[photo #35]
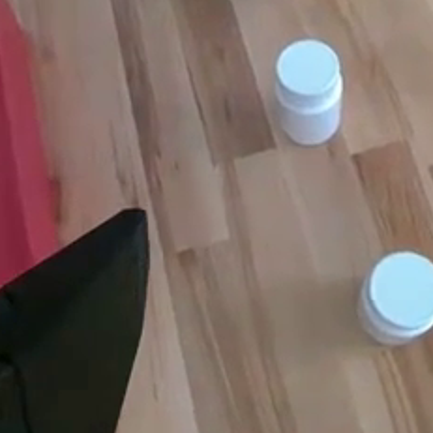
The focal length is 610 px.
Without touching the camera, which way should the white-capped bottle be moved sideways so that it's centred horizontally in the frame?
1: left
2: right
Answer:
1
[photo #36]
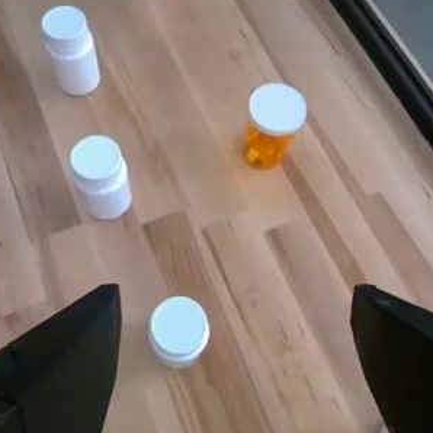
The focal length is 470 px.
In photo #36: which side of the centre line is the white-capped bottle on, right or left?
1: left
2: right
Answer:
1
